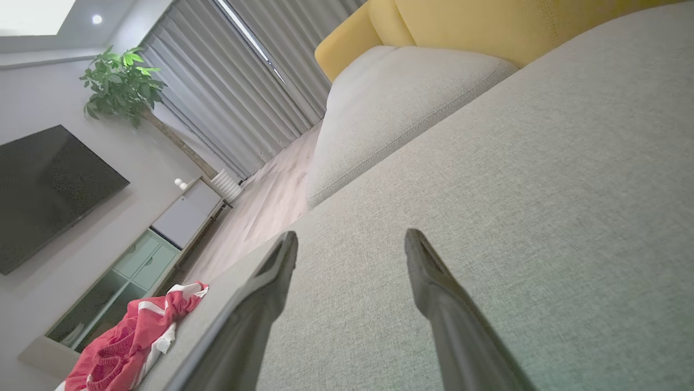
### Which of these two is further from the camera: the surface at [83, 32], the surface at [518, 74]?
The surface at [83, 32].

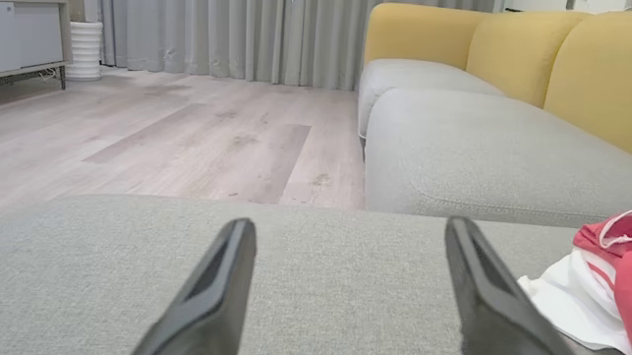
### Which of these two is further from the camera: the surface at [255, 15], the surface at [108, 124]?
The surface at [255, 15].

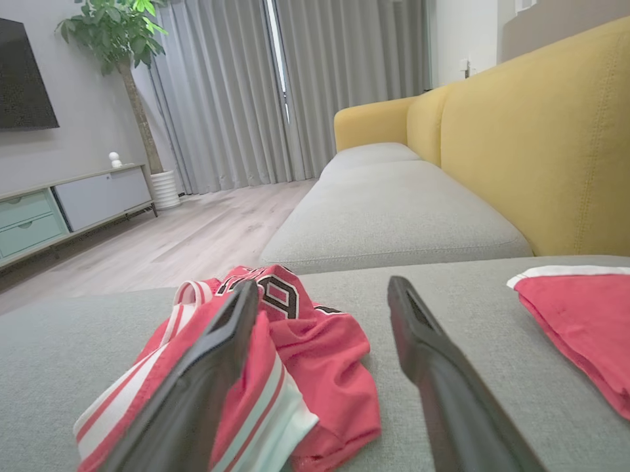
### Which of these two is further from the camera: the surface at [449, 240], the surface at [428, 179]?
The surface at [428, 179].

